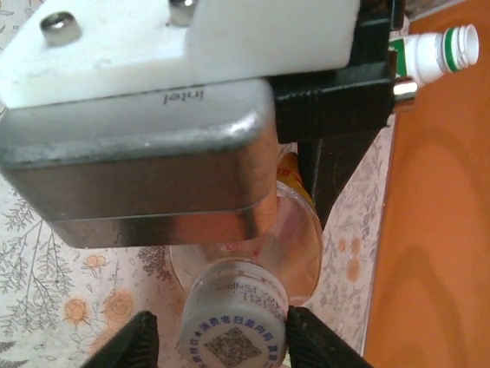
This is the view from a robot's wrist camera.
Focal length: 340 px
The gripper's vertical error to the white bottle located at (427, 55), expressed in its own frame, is 6.0 cm up.
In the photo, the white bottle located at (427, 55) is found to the right of the gripper.
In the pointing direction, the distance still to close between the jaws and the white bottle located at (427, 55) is 28.4 cm.
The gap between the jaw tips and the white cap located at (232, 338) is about 1.1 cm.
